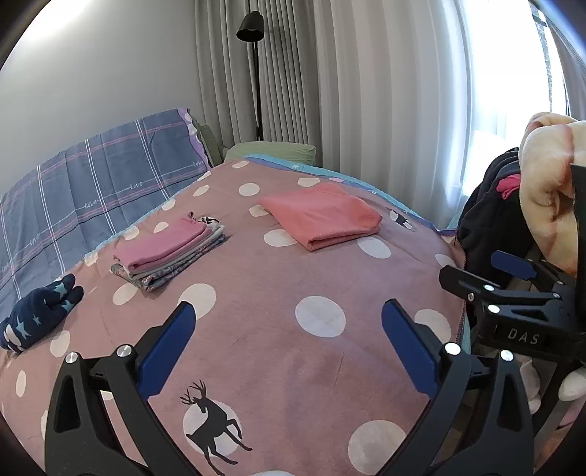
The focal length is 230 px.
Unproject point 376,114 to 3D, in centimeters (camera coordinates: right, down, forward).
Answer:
(37.2, -53.7, 82.4)

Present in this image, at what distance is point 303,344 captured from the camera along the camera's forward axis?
253 mm

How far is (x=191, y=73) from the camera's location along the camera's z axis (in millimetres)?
1142

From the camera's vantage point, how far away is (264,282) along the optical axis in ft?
1.105

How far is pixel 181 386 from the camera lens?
0.679 feet

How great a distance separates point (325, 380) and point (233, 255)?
0.271 metres

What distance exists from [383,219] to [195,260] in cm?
43.2

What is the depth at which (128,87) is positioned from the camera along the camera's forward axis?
0.827 metres

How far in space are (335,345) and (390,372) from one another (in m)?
0.079

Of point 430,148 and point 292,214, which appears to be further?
point 430,148

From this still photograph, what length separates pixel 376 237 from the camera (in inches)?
17.69

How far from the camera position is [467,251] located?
1.448 feet

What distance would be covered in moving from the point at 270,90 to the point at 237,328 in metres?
1.139

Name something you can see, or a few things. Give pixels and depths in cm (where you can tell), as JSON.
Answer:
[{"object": "polka-dot blanket", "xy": [256, 293], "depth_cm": 32.2}, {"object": "plaid pillow", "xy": [98, 194]}, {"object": "folded salmon-pink cloth", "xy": [322, 215], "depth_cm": 44.6}, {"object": "cream fleece", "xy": [549, 190]}, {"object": "dark blue star-patterned garment", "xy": [40, 315]}]

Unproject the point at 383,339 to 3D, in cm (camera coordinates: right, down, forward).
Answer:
(12.1, 13.1, 25.4)

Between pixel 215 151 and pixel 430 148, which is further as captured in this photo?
pixel 215 151

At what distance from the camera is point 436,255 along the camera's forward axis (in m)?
0.429

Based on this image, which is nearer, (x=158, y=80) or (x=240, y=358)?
(x=240, y=358)
